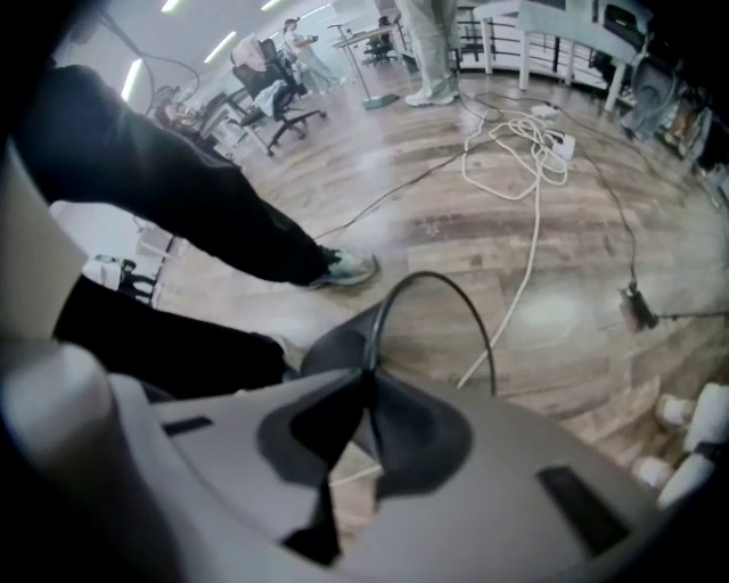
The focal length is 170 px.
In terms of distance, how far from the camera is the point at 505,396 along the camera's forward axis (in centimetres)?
28.2

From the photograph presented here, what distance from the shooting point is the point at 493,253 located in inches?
15.59

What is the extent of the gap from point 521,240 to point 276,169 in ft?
5.413

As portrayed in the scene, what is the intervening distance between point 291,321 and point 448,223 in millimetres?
603

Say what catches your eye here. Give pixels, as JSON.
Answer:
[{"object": "white cable", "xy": [534, 233]}]

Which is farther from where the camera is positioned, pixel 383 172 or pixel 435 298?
pixel 383 172

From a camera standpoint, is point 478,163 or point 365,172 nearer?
point 478,163

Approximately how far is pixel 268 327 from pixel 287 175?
1018 millimetres

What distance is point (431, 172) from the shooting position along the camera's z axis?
1.847 ft

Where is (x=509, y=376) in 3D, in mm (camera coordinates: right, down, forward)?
(323, 205, 294)

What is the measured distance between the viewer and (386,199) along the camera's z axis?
1.931 ft

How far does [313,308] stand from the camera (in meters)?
0.542

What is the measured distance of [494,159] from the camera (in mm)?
483

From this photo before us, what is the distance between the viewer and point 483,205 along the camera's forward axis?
44.8cm

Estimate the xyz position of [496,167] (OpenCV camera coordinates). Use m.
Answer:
(0.480, -0.440, 0.471)

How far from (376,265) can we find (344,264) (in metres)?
0.098

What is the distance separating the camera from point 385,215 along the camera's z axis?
0.565 meters

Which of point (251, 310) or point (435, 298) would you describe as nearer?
point (435, 298)
